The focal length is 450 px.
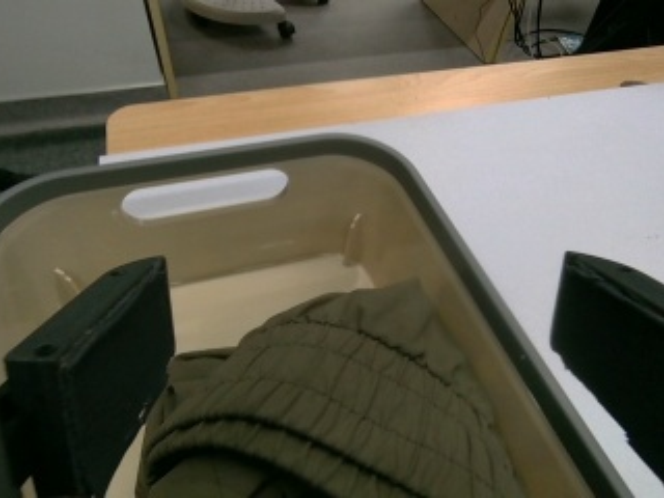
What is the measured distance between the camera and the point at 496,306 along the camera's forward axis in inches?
6.78

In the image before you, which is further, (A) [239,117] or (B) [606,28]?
(B) [606,28]

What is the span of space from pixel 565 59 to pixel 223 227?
487mm

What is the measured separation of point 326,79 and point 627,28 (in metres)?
0.915

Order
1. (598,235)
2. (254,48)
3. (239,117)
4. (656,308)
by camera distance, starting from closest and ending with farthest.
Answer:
1. (656,308)
2. (598,235)
3. (239,117)
4. (254,48)

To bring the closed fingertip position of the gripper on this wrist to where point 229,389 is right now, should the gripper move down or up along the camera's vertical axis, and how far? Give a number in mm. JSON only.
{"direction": "down", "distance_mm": 34}

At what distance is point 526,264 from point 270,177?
0.594 ft

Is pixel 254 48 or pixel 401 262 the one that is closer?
pixel 401 262

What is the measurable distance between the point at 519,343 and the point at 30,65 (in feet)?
4.868

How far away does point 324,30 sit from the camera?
178.4 cm

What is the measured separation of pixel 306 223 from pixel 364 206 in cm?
3.5

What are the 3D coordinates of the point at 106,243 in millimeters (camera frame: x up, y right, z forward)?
(3, -115, 225)

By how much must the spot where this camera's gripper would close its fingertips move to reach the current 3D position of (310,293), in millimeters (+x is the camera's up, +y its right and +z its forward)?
(-19, -19, 157)

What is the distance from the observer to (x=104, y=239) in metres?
0.223

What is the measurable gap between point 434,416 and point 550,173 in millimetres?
293

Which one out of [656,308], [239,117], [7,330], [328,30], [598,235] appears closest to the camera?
[656,308]

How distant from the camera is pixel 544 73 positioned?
509 millimetres

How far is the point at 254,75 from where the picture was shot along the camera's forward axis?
1.539 m

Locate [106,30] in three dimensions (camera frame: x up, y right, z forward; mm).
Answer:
(595, -612, 1194)

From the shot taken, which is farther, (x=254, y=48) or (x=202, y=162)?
(x=254, y=48)

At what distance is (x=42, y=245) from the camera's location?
203 mm

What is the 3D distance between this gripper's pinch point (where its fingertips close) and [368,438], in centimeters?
4.5

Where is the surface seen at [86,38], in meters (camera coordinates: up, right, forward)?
(0.574, -0.670, 1.195)

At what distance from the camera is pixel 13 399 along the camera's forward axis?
57 mm

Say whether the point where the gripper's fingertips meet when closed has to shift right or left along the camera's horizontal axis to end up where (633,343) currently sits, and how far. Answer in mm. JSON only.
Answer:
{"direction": "right", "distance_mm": 45}

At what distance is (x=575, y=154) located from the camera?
0.386 m

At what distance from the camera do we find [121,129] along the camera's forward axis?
1.269 ft
